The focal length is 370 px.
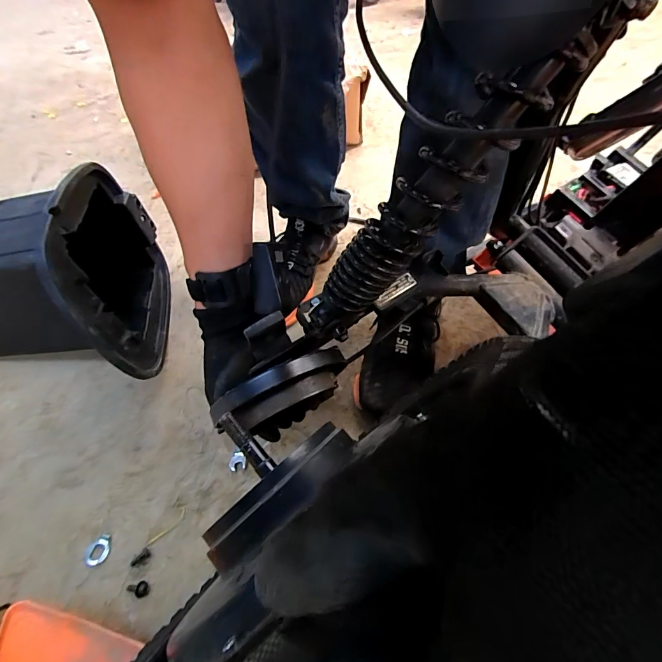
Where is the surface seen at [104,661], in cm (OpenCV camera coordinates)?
(-21.0, 30.7, 34.0)

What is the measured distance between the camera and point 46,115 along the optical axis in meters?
1.293

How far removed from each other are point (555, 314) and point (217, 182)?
374 millimetres

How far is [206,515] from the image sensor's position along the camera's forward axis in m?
0.434

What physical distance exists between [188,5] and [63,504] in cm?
52.8

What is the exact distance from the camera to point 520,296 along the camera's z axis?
40.7cm

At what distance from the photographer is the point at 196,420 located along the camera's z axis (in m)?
0.511

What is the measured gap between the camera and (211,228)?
0.329 meters

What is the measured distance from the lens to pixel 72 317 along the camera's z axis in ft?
1.300

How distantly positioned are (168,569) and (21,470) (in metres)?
0.244

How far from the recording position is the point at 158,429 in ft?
1.668

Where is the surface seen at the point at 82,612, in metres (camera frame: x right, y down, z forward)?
(-0.262, 0.297, 0.386)

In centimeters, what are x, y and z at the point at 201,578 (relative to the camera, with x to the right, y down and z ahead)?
(-14.1, 26.8, 39.7)

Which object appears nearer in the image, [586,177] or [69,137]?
[586,177]

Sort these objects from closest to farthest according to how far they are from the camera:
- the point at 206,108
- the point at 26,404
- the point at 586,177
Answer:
the point at 206,108, the point at 26,404, the point at 586,177

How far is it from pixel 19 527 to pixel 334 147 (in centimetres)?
61.1

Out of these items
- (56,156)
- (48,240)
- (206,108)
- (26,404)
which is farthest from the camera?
(56,156)

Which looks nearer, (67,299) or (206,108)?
(206,108)

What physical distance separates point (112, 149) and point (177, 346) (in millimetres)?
807

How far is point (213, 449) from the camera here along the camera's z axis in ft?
1.608

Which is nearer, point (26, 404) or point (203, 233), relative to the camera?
point (203, 233)

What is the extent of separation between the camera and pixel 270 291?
1.142 ft

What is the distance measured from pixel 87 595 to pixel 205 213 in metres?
0.425
